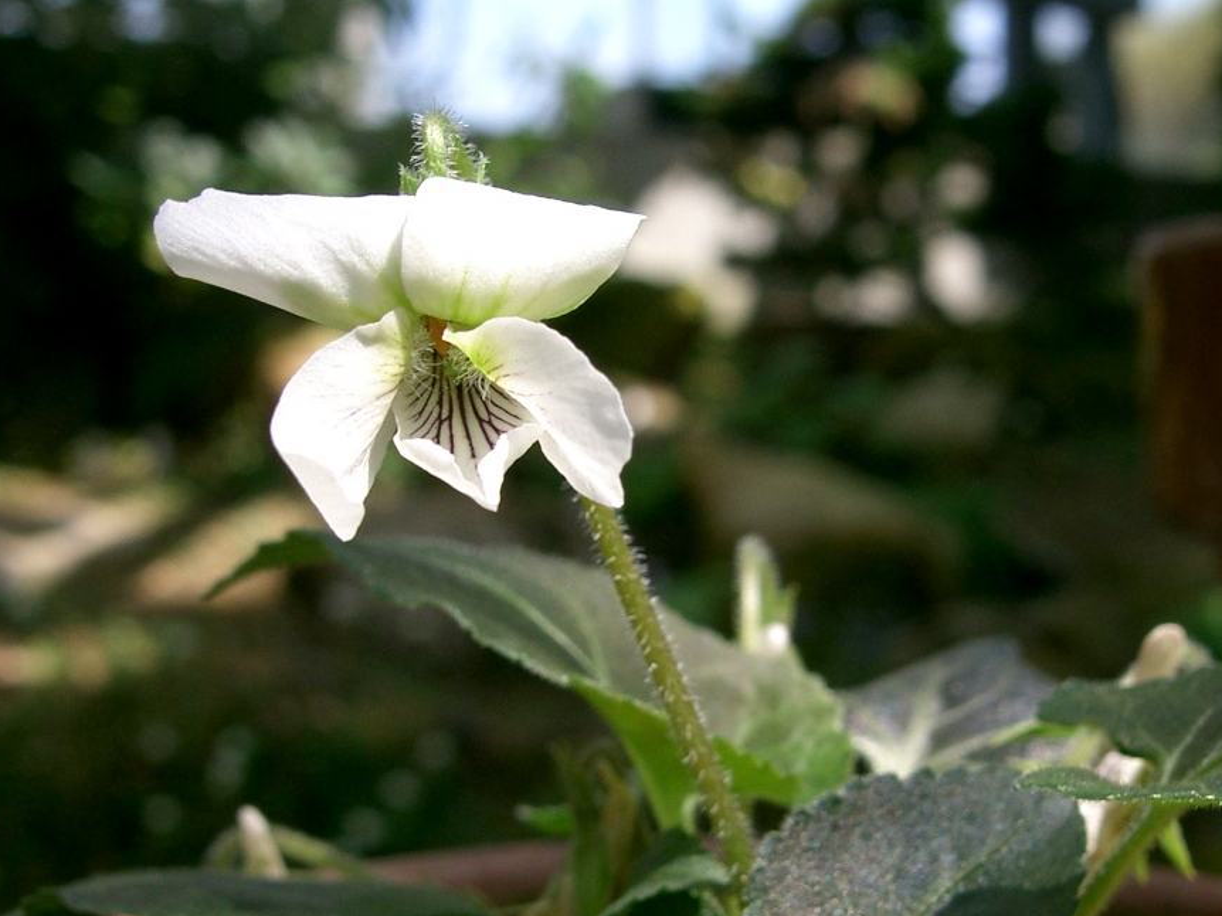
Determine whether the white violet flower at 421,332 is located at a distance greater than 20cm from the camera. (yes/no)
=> no
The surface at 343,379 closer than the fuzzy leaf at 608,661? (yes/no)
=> yes
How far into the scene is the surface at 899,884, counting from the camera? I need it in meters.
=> roughly 0.108m
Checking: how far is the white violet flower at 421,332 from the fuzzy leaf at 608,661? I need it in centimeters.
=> roughly 3.1cm
